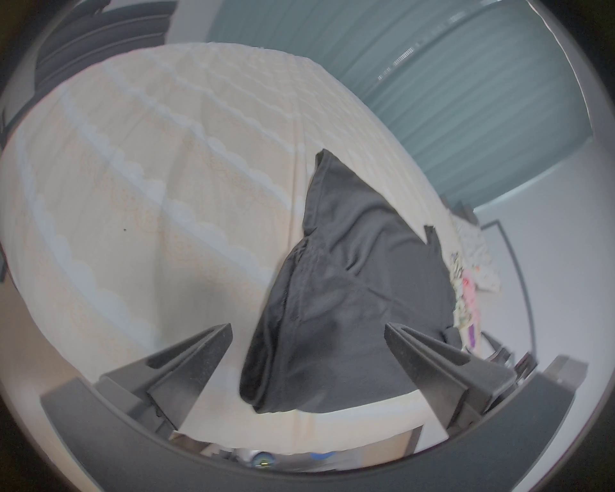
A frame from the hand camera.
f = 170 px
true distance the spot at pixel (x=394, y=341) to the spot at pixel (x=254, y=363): 8.5 cm
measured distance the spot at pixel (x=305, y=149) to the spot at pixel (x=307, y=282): 19.0 cm
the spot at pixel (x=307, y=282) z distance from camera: 13.3 cm
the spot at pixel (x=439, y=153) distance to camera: 116.1 cm
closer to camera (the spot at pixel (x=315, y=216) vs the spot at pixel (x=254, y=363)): the spot at pixel (x=254, y=363)
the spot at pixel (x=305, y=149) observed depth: 22.0 cm
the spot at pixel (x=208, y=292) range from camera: 9.6 cm
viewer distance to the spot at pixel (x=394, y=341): 7.7 cm
